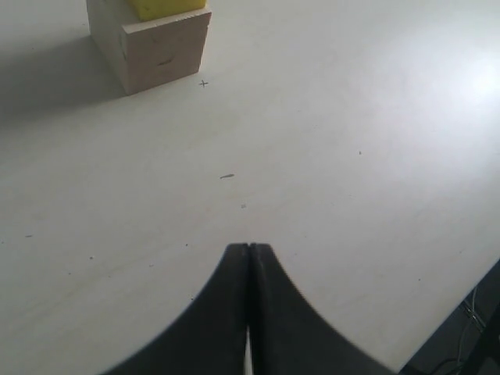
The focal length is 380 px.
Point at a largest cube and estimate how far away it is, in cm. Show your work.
Location: (150, 54)
Edge pixels: (99, 47), (203, 47)
Span in pixels = 203 - 99 = 104 px
True span ≈ 9.7 cm
Distance from the camera = focal length × true span / span in pixels = 380 × 9.7 / 104 = 35.4 cm
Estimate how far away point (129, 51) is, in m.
0.312
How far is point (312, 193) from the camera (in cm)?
36.8
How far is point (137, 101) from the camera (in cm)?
36.5
